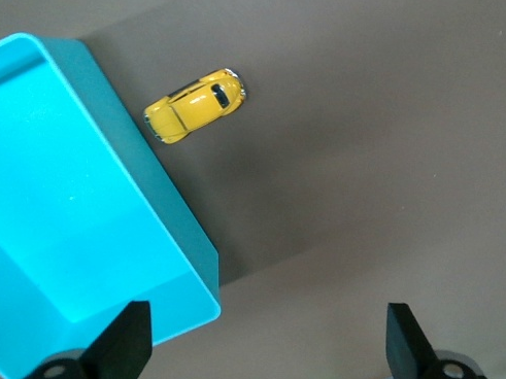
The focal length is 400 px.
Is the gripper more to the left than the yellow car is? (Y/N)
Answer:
N
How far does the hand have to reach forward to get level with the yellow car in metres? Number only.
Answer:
0.252
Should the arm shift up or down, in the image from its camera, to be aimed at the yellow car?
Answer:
up
